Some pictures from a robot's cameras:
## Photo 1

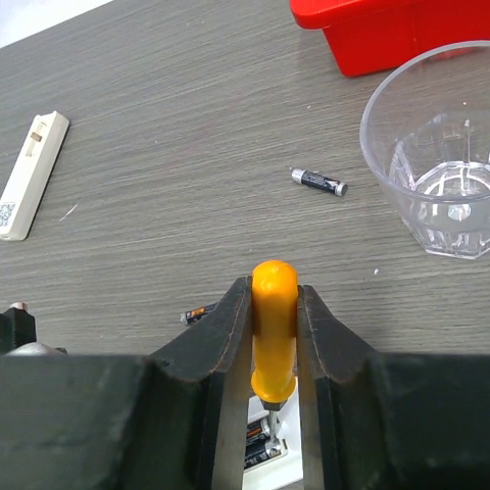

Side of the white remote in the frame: left.
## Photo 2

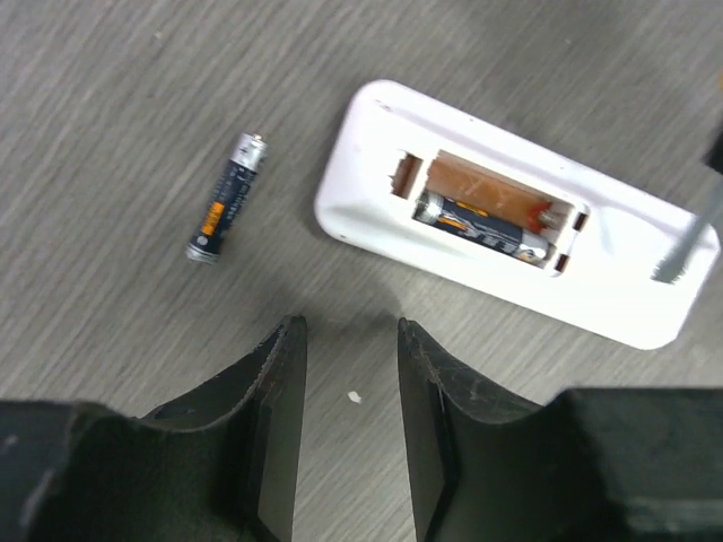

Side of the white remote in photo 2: right.
